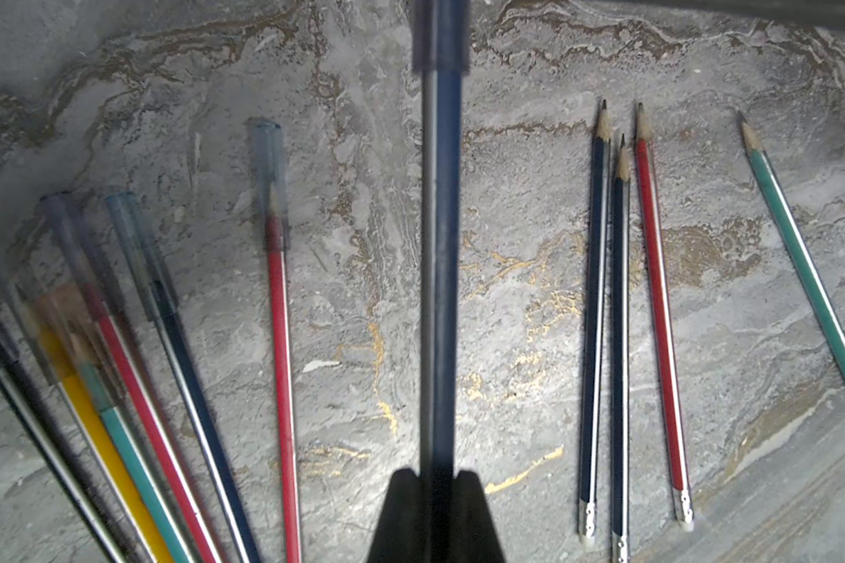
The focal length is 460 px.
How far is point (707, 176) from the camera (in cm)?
21.4
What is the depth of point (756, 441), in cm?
22.4
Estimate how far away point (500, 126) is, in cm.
20.0
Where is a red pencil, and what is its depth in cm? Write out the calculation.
Pixel: (660, 313)
Opposite edges: (638, 103), (685, 529)
Apparent size = √((685 - 638)² + (529 - 103)²) = 429 px
Physical size ≈ 18.4 cm
Depth = focal length · physical size / apparent size = 460 · 18.4 / 429 = 19.7 cm
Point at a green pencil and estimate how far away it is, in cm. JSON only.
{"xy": [766, 178], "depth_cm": 21.3}
